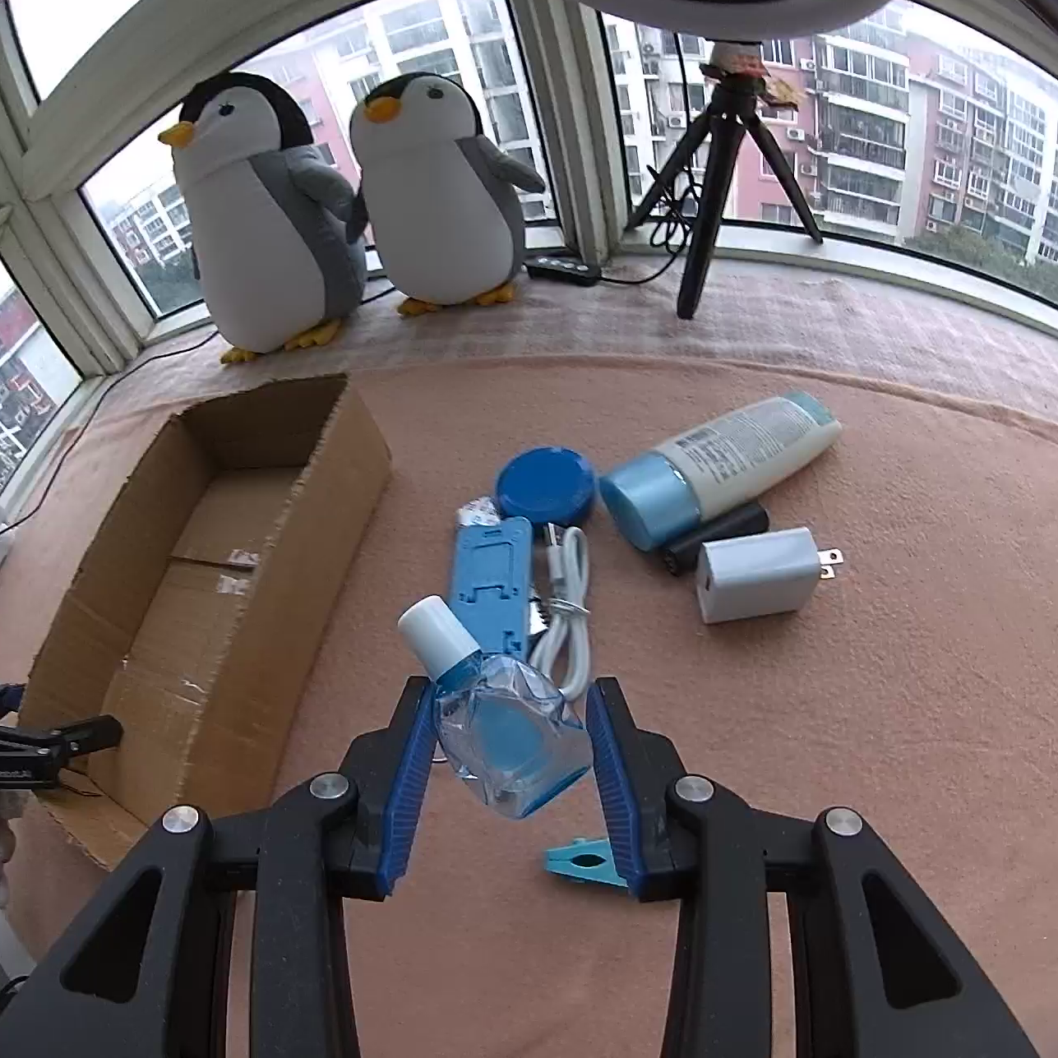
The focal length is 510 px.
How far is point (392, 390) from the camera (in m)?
0.340
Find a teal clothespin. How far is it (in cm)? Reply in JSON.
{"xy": [588, 859], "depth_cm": 15.7}
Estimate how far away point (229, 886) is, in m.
0.060
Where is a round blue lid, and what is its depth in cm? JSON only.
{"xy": [547, 484], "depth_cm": 24.5}
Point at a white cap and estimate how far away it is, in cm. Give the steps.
Position in the image: (432, 633)
Opposite edges: (412, 650), (457, 619)
Span in the image = √((457 − 412)² + (650 − 619)²) = 55 px
Real span ≈ 1.3 cm
Distance from the camera = focal length × real span ÷ span in the image = 510 × 1.3 ÷ 55 = 12.1 cm
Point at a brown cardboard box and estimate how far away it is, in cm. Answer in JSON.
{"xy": [200, 599], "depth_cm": 26.8}
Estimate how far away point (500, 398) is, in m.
0.308
